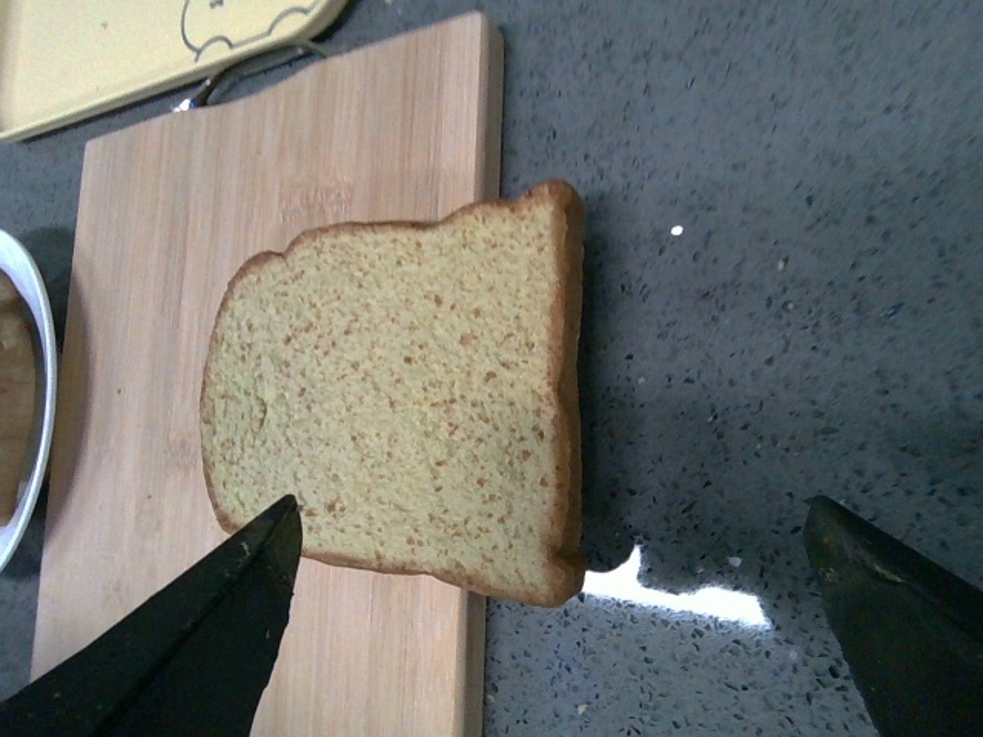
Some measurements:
Looking through the camera, the bamboo cutting board at (384, 131) is about 22.0 cm away.
Depth-wise, along the approach, the round white plate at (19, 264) lies in front of the fingers by 21.3 cm.
The round white plate is positioned to the gripper's left.
